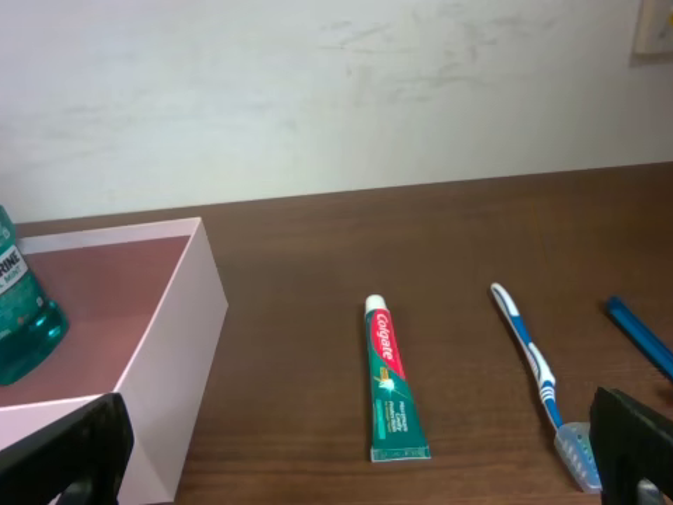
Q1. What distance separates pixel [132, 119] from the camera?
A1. 23.3 in.

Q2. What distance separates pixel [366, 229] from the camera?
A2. 20.8 in.

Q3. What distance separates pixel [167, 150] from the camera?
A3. 24.0 in.

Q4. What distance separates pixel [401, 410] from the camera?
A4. 11.1 in.

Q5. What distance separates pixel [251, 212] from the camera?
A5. 23.8 in.

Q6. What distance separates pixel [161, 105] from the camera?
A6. 22.9 in.

